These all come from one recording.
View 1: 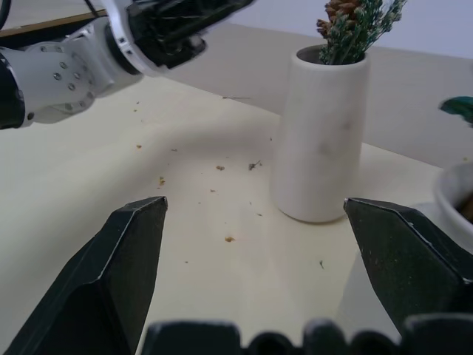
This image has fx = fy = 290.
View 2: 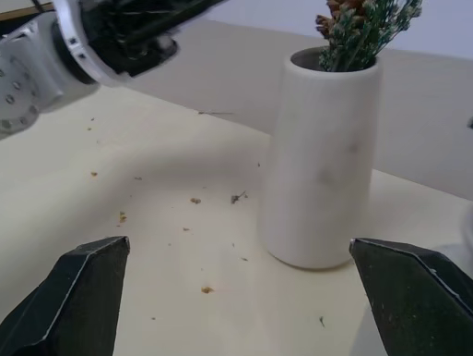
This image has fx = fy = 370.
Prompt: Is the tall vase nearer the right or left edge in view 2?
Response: right

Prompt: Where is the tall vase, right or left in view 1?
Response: right

